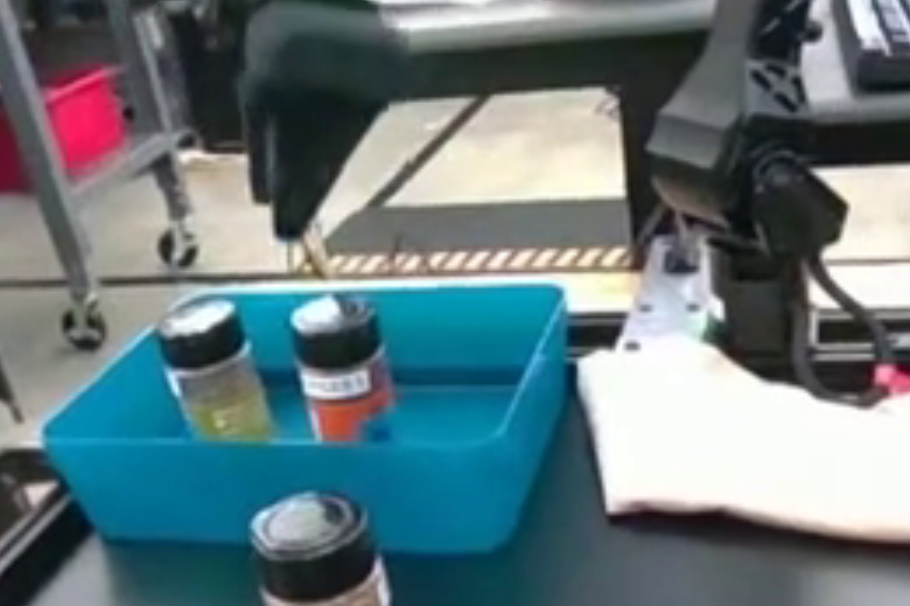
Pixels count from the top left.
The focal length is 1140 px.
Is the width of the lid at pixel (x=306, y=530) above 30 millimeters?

Yes.

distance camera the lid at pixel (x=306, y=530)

404 millimeters.

